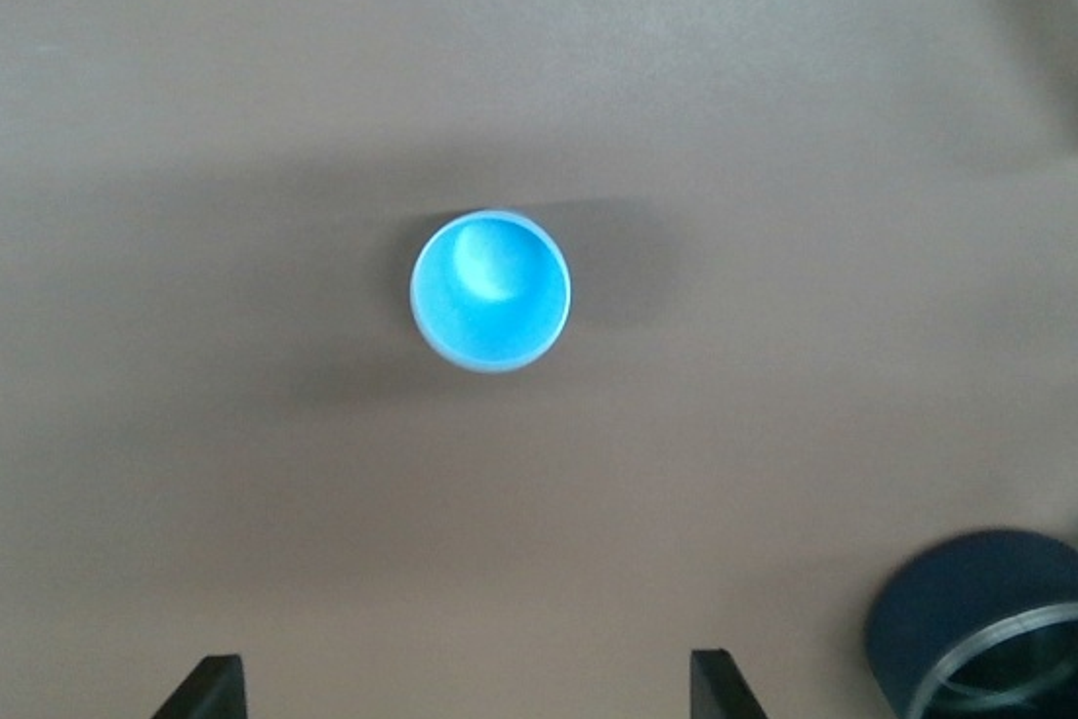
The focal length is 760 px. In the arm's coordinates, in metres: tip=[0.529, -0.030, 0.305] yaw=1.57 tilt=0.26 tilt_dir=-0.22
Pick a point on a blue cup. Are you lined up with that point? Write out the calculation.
Blue cup: at (491, 284)
Spot straight below the gripper: (523, 311)
Offset right in the image ≈ -0.020 m
Offset up in the image ≈ 0.010 m
Image right, in the arm's axes = (cos(yaw), sin(yaw)) = (cos(1.57), sin(1.57)) = (0.001, 1.000)
Image up, in the arm's axes = (-sin(yaw), cos(yaw)) = (-1.000, 0.001)
Move = offset right × image right + offset up × image up = -0.020 × (0.001, 1.000) + 0.010 × (-1.000, 0.001) = (-0.010, -0.020) m
Target = tip + move = (0.529, -0.030) + (-0.010, -0.020) = (0.519, -0.050) m
Length of the move = √((-0.010)² + (-0.020)²) = 0.022 m
Lined up (within 0.02 m)? 0.022 ≥ 0.02, so no
